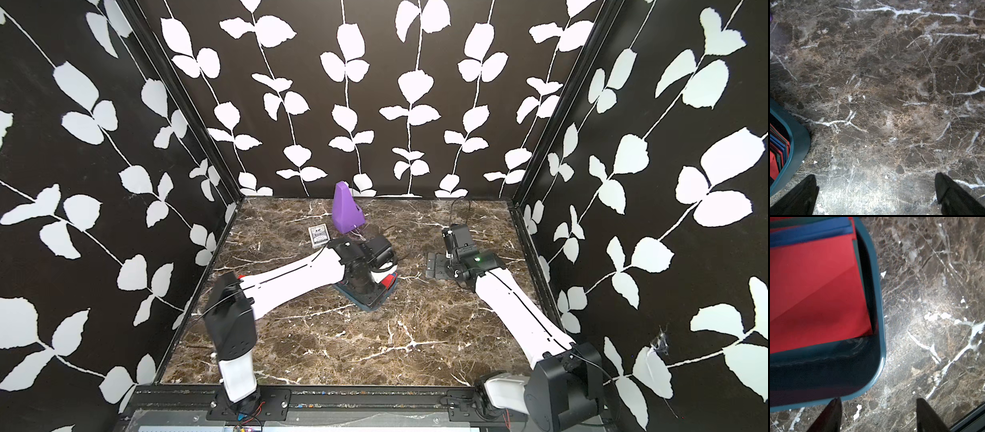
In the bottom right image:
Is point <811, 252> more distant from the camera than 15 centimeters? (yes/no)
no
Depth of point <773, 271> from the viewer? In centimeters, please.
Point <773, 271> sits about 9.7 centimeters away.
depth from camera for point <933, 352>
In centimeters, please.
That's 20.7 centimeters.
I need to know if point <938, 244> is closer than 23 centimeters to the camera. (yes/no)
yes
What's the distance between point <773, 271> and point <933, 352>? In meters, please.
Approximately 0.206 meters.
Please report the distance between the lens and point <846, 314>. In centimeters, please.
I'd say 13.7 centimeters.
